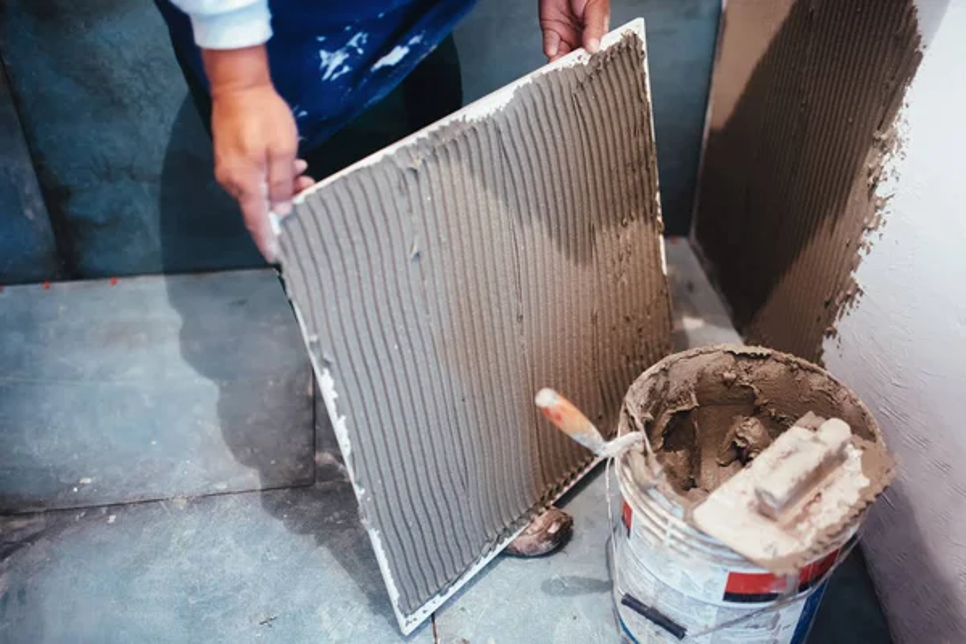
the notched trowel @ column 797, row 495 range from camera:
53 inches
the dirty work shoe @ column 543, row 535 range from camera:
67 inches
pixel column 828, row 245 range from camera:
68 inches
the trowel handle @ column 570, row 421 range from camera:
53 inches
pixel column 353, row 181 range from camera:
54 inches
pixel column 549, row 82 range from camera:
61 inches
